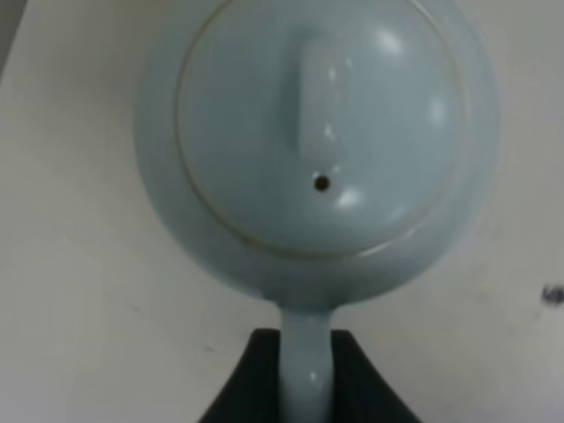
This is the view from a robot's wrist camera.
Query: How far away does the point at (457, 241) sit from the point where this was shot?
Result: 24.0 cm.
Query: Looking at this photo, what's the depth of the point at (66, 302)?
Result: 30.4 cm, roughly.
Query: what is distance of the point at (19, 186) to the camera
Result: 30.4 cm, roughly.
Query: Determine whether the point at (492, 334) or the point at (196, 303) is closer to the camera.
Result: It looks like the point at (492, 334) is nearer.
